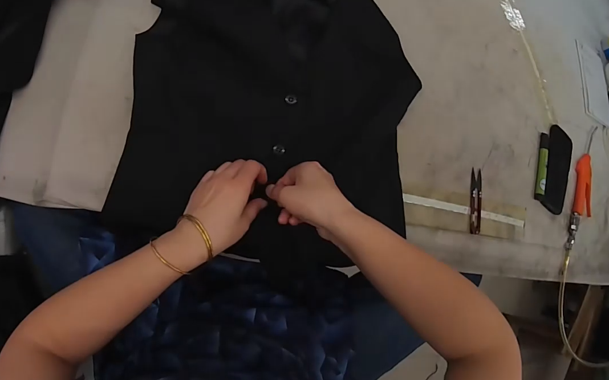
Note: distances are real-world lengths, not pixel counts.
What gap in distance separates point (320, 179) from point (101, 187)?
27.1cm

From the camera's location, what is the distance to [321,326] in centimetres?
49.7

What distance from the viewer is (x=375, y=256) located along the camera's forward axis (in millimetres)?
326

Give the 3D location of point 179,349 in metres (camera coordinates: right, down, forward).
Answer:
(-0.147, 0.198, 0.379)

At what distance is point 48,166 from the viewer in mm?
368

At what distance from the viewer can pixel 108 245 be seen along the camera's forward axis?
1.446ft

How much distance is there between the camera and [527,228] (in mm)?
544

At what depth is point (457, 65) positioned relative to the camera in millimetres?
526

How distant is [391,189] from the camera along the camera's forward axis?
466 millimetres

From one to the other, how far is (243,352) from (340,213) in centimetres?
19.7

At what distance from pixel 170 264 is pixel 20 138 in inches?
11.32

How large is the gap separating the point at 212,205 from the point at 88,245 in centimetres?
21.8

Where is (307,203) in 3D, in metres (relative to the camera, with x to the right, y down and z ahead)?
(0.003, 0.013, 0.358)

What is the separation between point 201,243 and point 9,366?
235 mm

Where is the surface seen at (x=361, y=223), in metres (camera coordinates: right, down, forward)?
(0.055, 0.032, 0.337)

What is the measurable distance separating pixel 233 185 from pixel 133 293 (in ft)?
0.515

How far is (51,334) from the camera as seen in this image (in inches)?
9.46

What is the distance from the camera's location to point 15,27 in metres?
0.349
